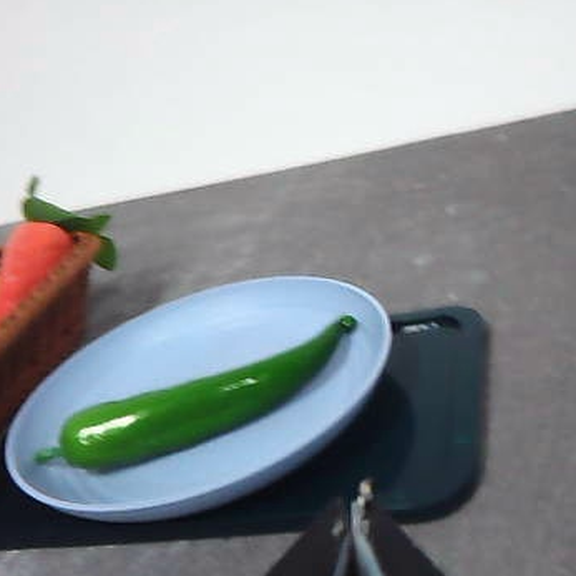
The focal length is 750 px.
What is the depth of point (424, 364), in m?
0.385
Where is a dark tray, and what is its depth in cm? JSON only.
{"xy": [414, 439], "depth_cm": 33.5}
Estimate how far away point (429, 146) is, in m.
0.693
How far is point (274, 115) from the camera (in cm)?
72.4
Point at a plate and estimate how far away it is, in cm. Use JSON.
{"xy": [223, 327], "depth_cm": 44.7}
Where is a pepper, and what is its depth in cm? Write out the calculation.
Position in the image: (148, 425)
Edge pixels: (41, 462), (330, 358)
Apparent span = sqrt((330 - 41)**2 + (462 - 358)**2) = 307 px
True span ~ 15.0 cm
Depth = focal length * true span / apparent span = 750 * 15.0 / 307 = 36.6 cm
